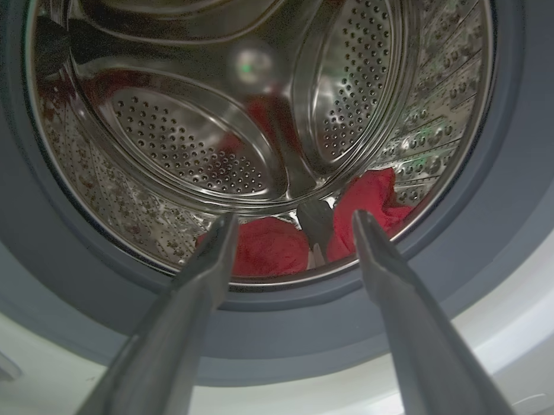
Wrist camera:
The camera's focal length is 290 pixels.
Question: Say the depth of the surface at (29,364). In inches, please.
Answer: 6.9 in

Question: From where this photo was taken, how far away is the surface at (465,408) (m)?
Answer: 0.048 m

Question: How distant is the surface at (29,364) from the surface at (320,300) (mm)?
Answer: 204 mm

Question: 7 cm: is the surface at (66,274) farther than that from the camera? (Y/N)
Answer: Y

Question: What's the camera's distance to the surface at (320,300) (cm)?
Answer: 26.3 cm

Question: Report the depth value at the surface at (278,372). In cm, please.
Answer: 21.4 cm

